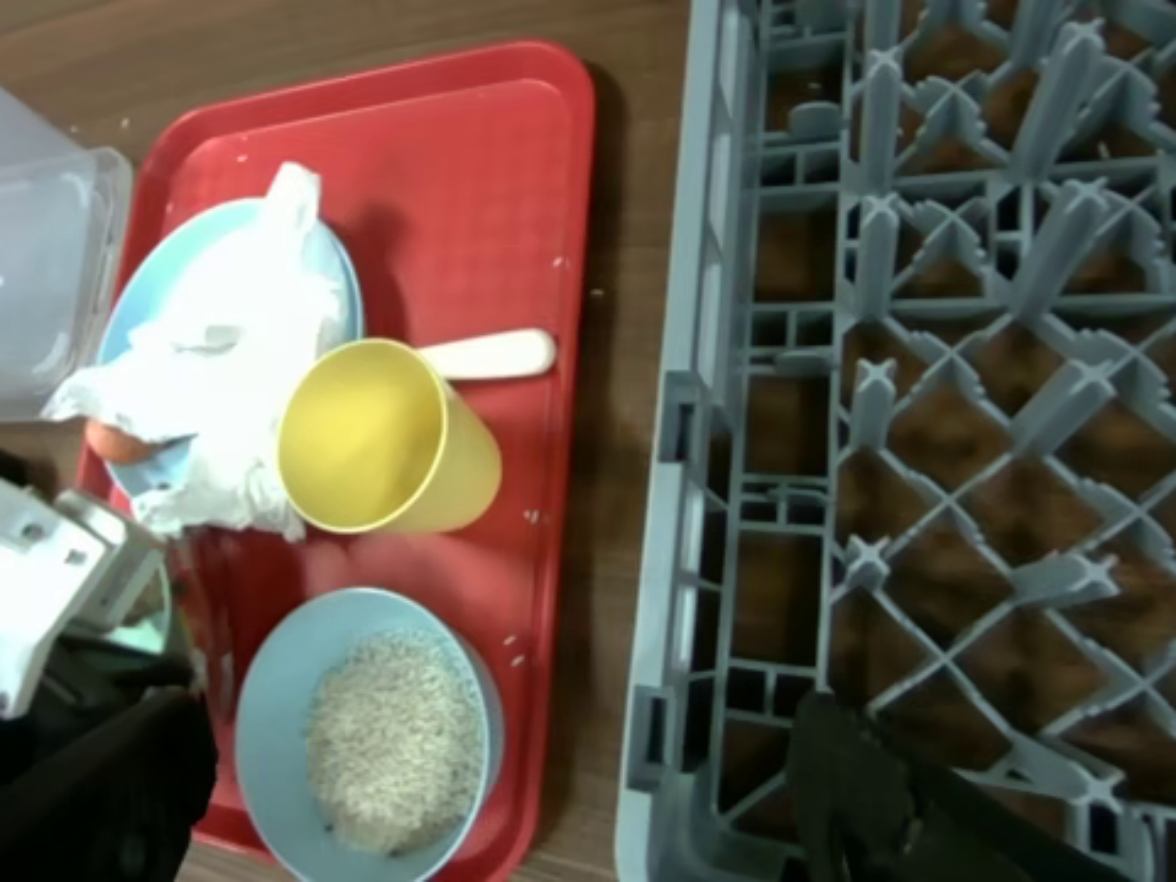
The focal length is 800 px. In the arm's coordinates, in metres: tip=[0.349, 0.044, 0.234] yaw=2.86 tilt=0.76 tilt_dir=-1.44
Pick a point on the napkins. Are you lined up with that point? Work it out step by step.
Napkins: pixel (221, 368)
Spot straight below the gripper: (692, 679)
Error right in the image ≈ -0.224 m
Error up in the image ≈ 0.142 m
Image right, in the arm's axes = (cos(yaw), sin(yaw)) = (cos(2.86), sin(2.86)) = (-0.961, 0.278)
Image up, in the arm's axes = (-sin(yaw), cos(yaw)) = (-0.278, -0.961)
Move = error right * image right + error up * image up = -0.224 * (-0.961, 0.278) + 0.142 * (-0.278, -0.961) = (0.176, -0.199) m
Goal = tip + move = (0.349, 0.044) + (0.176, -0.199) = (0.525, -0.155) m
Length of the move = sqrt(0.176^2 + (-0.199)^2) = 0.266 m
Lined up (within 0.02 m)? 0.266 >= 0.02, so no
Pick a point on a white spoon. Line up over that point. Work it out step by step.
White spoon: pixel (501, 356)
Spot straight below the gripper: (692, 679)
Error right in the image ≈ -0.088 m
Error up in the image ≈ 0.140 m
Image right, in the arm's axes = (cos(yaw), sin(yaw)) = (cos(2.86), sin(2.86)) = (-0.961, 0.278)
Image up, in the arm's axes = (-sin(yaw), cos(yaw)) = (-0.278, -0.961)
Move = error right * image right + error up * image up = -0.088 * (-0.961, 0.278) + 0.140 * (-0.278, -0.961) = (0.046, -0.159) m
Goal = tip + move = (0.349, 0.044) + (0.046, -0.159) = (0.395, -0.115) m
Length of the move = sqrt(0.046^2 + (-0.159)^2) = 0.166 m
Lined up already (within 0.02 m)? 0.166 >= 0.02, so no
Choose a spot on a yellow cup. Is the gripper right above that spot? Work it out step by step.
Yellow cup: pixel (383, 442)
Spot straight below the gripper: (692, 679)
Error right in the image ≈ -0.138 m
Error up in the image ≈ 0.100 m
Image right, in the arm's axes = (cos(yaw), sin(yaw)) = (cos(2.86), sin(2.86)) = (-0.961, 0.278)
Image up, in the arm's axes = (-sin(yaw), cos(yaw)) = (-0.278, -0.961)
Move = error right * image right + error up * image up = -0.138 * (-0.961, 0.278) + 0.100 * (-0.278, -0.961) = (0.105, -0.134) m
Goal = tip + move = (0.349, 0.044) + (0.105, -0.134) = (0.454, -0.090) m
Length of the move = sqrt(0.105^2 + (-0.134)^2) = 0.170 m
Lined up (within 0.02 m)? 0.170 >= 0.02, so no
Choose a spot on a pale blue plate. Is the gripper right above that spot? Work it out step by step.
Pale blue plate: pixel (165, 278)
Spot straight below the gripper: (692, 679)
Error right in the image ≈ -0.305 m
Error up in the image ≈ 0.222 m
Image right, in the arm's axes = (cos(yaw), sin(yaw)) = (cos(2.86), sin(2.86)) = (-0.961, 0.278)
Image up, in the arm's axes = (-sin(yaw), cos(yaw)) = (-0.278, -0.961)
Move = error right * image right + error up * image up = -0.305 * (-0.961, 0.278) + 0.222 * (-0.278, -0.961) = (0.231, -0.298) m
Goal = tip + move = (0.349, 0.044) + (0.231, -0.298) = (0.580, -0.254) m
Length of the move = sqrt(0.231^2 + (-0.298)^2) = 0.377 m
Lined up (within 0.02 m)? 0.377 >= 0.02, so no
